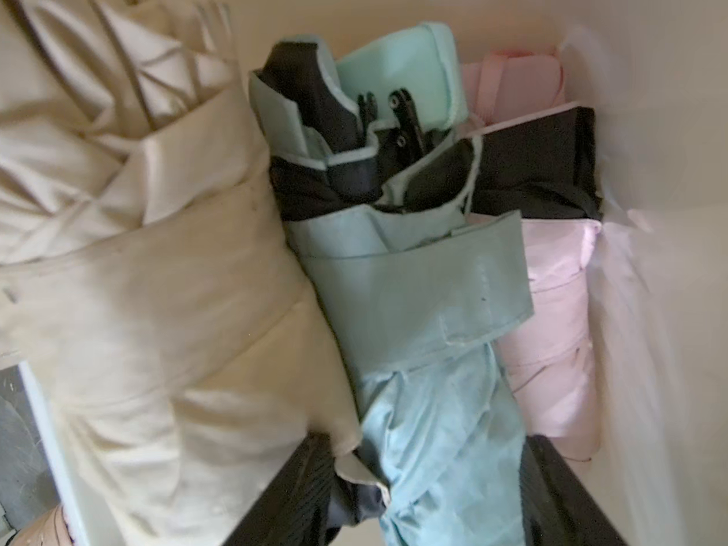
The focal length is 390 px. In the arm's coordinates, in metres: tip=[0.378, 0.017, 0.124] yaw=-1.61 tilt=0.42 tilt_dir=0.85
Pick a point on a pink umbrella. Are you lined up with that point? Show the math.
Pink umbrella: at (555, 318)
Going straight down, the gripper lands at: (433, 422)
Error right in the image ≈ 0.031 m
Error up in the image ≈ 0.010 m
Image right, in the arm's axes = (cos(yaw), sin(yaw)) = (cos(-1.61), sin(-1.61)) = (-0.039, -0.999)
Image up, in the arm's axes = (-sin(yaw), cos(yaw)) = (0.999, -0.039)
Move = error right × image right + error up × image up = 0.031 × (-0.039, -0.999) + 0.010 × (0.999, -0.039) = (0.009, -0.031) m
New position = tip + move = (0.378, 0.017) + (0.009, -0.031) = (0.387, -0.014) m
Distance to move = √(0.009² + (-0.031)²) = 0.032 m
Lined up (within 0.02 m)? 0.032 ≥ 0.02, so no
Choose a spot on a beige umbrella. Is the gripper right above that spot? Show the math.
Beige umbrella: at (122, 246)
Going straight down, the gripper lands at: (433, 422)
Error right in the image ≈ -0.047 m
Error up in the image ≈ 0.052 m
Image right, in the arm's axes = (cos(yaw), sin(yaw)) = (cos(-1.61), sin(-1.61)) = (-0.039, -0.999)
Image up, in the arm's axes = (-sin(yaw), cos(yaw)) = (0.999, -0.039)
Move = error right × image right + error up × image up = -0.047 × (-0.039, -0.999) + 0.052 × (0.999, -0.039) = (0.054, 0.045) m
New position = tip + move = (0.378, 0.017) + (0.054, 0.045) = (0.432, 0.062) m
Distance to move = √(0.054² + 0.045²) = 0.070 m
Lined up (within 0.02 m)? 0.070 ≥ 0.02, so no
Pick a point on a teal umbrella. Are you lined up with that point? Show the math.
Teal umbrella: at (415, 293)
Going straight down, the gripper lands at: (433, 422)
Error right in the image ≈ -0.005 m
Error up in the image ≈ 0.034 m
Image right, in the arm's axes = (cos(yaw), sin(yaw)) = (cos(-1.61), sin(-1.61)) = (-0.039, -0.999)
Image up, in the arm's axes = (-sin(yaw), cos(yaw)) = (0.999, -0.039)
Move = error right × image right + error up × image up = -0.005 × (-0.039, -0.999) + 0.034 × (0.999, -0.039) = (0.034, 0.004) m
New position = tip + move = (0.378, 0.017) + (0.034, 0.004) = (0.412, 0.021) m
Distance to move = √(0.034² + 0.004²) = 0.034 m
Lined up (within 0.02 m)? 0.034 ≥ 0.02, so no
